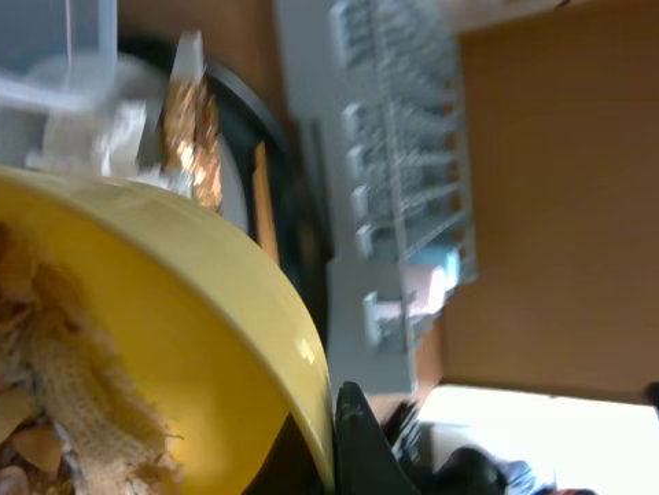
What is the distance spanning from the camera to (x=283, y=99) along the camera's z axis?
45.4 cm

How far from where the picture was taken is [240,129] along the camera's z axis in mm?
378

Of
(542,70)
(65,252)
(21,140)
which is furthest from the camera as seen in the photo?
(542,70)

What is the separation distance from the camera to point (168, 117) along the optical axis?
0.266 metres

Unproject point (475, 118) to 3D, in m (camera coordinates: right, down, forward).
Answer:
(0.313, -0.274, 0.948)

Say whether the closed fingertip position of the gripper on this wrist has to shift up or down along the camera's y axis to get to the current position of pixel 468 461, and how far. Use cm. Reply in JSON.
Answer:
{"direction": "down", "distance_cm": 23.3}

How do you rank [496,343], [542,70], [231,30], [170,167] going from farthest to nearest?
[496,343], [542,70], [231,30], [170,167]

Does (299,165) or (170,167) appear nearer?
(170,167)

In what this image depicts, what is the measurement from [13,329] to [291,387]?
0.266 feet

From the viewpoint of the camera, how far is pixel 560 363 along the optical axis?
36.83 inches

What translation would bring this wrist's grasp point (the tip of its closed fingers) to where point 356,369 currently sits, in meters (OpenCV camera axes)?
(0.029, 0.097, 0.385)

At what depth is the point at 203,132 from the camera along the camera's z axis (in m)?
0.278

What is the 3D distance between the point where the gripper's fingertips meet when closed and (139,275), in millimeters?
59

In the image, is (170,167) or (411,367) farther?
(411,367)

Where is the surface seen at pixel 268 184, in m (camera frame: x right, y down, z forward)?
(-0.055, -0.056, 0.404)

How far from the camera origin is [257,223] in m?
0.390

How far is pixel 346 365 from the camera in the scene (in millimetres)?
483

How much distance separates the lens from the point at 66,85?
137 millimetres

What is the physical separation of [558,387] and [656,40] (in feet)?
2.304

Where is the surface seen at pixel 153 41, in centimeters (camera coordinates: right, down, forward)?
(-11.3, -13.2, 28.6)

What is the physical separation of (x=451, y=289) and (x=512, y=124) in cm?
46.7

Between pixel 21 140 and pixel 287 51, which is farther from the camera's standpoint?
pixel 287 51

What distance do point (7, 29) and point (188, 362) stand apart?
0.457ft

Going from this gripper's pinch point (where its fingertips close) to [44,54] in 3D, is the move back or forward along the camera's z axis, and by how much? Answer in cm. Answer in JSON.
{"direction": "forward", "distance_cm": 5.5}

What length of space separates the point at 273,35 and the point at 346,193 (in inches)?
6.82

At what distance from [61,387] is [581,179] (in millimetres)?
959

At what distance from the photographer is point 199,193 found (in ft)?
0.966
